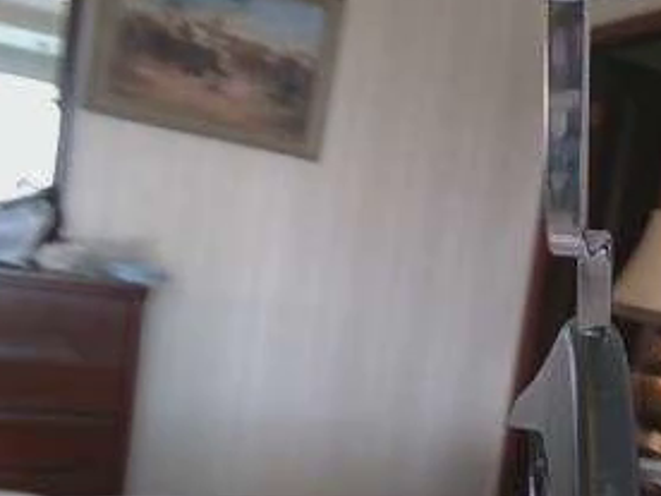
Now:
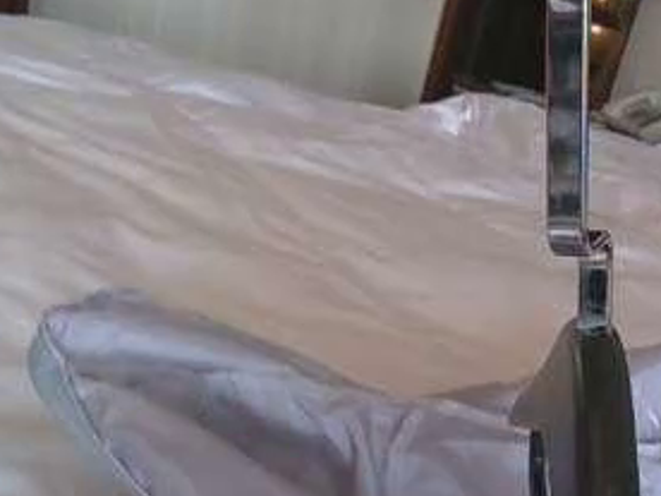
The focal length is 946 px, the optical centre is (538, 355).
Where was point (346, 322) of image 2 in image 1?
out of view
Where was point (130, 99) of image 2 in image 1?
out of view
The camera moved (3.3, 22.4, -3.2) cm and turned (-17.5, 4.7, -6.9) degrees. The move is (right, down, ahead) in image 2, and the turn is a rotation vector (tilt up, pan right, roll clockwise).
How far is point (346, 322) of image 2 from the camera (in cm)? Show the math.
Match in image 1: out of view, so can't triangulate
Estimated depth ~ 72.8 cm
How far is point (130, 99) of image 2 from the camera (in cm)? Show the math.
Match in image 1: out of view, so can't triangulate
Estimated depth ~ 119.3 cm
